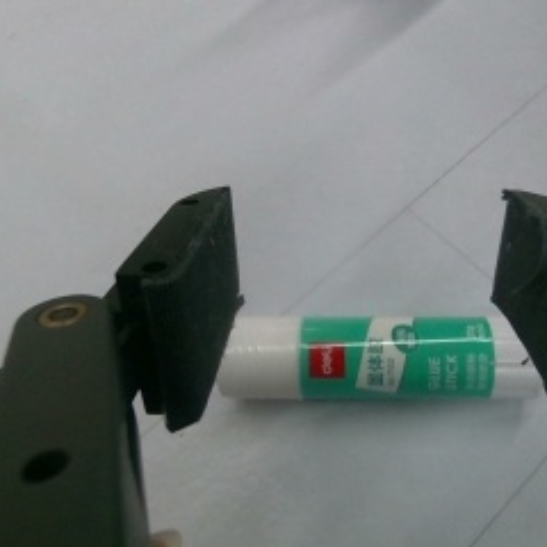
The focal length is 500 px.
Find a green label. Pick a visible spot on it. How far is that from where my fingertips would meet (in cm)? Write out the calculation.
Where the fingertips would meet: at (357, 252), depth ≈ 10.8 cm
Green label: at (384, 358), depth ≈ 14.4 cm
Ahead = object depth - fingertip depth = 14.4 - 10.8 = 3.6 cm
Right of the fingertips ≈ 0.9 cm
Down from the fingertips ≈ 2.9 cm
Straight-line distance = √(ahead² + right² + down²) = √(3.6² + 0.9² + 2.9²) = 4.7 cm
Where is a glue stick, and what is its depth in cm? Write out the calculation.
Pixel: (297, 358)
Edge pixels: (379, 317), (379, 397)
Size in the image = 397 - 317 = 80 px
Actual size ≈ 2.4 cm
Depth = focal length · actual size / size in the image = 500 · 2.4 / 80 = 15.0 cm
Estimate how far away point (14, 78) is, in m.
0.240
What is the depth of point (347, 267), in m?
0.183
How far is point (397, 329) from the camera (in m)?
0.148
